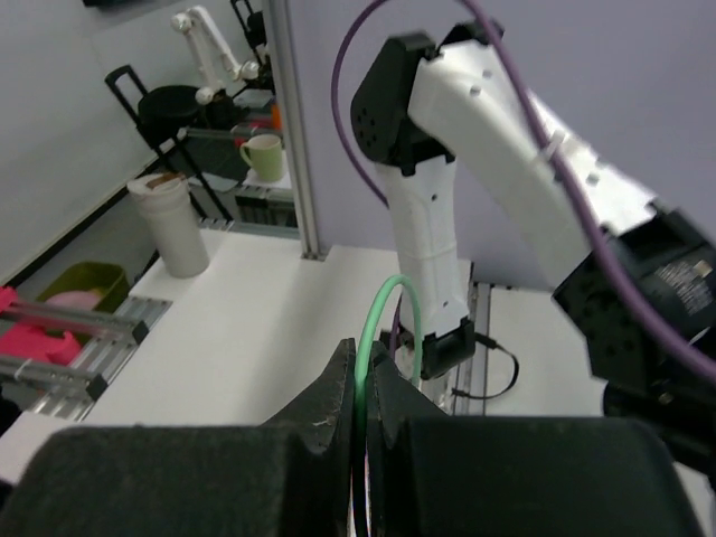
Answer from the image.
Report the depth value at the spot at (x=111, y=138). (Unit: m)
2.357 meters
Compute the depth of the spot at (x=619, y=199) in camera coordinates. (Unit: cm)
25.6 centimeters
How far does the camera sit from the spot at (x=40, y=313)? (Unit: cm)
73.9 centimeters
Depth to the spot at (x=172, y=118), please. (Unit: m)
1.507 meters
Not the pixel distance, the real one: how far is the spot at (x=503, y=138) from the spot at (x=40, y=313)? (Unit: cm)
80.1 centimeters
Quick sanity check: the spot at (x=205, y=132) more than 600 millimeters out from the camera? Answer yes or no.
yes
